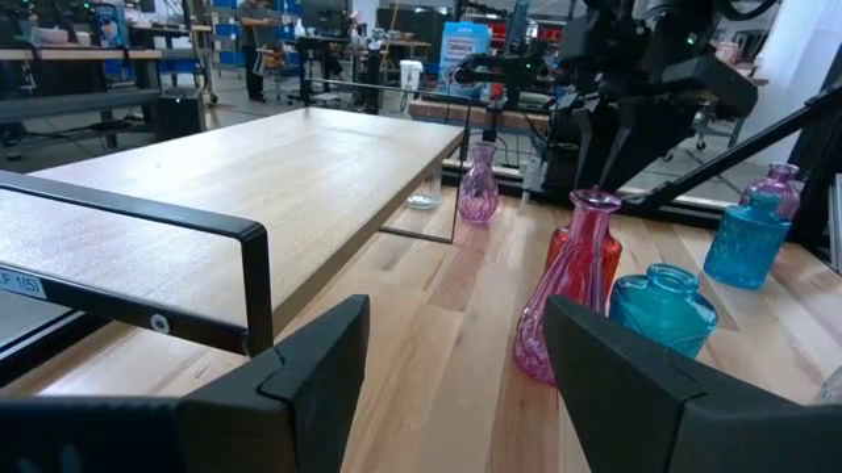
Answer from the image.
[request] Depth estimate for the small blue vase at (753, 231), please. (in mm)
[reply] 488 mm
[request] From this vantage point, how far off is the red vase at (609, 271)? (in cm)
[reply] 31.0 cm
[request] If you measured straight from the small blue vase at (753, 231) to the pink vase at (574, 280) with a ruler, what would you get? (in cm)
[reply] 33.6 cm
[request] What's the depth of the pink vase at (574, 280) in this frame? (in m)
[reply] 0.299 m
